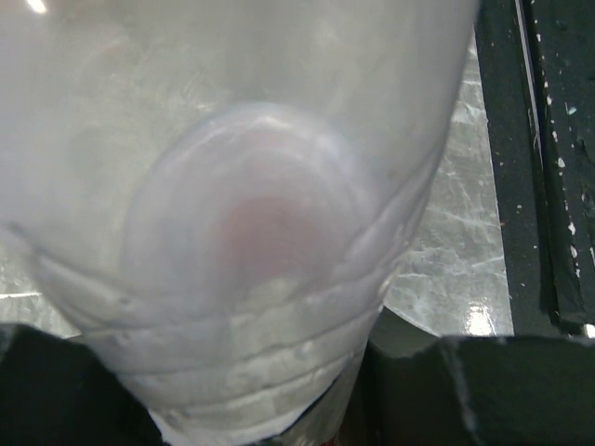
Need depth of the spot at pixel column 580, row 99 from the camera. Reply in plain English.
Close to 21.0 cm.

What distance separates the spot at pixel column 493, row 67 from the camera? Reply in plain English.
22.9 cm, roughly.

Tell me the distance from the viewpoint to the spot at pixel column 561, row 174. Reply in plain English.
Depth: 20.7 cm.

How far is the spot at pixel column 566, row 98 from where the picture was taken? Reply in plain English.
I'd say 21.2 cm.

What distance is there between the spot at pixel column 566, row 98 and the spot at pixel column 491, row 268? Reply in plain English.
11.0 cm

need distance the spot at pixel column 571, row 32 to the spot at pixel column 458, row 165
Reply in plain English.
Estimated: 10.3 cm.

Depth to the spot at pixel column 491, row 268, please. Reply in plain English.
21.0 cm, roughly.

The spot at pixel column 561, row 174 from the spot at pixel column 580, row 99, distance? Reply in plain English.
Around 4.6 cm, point to point.

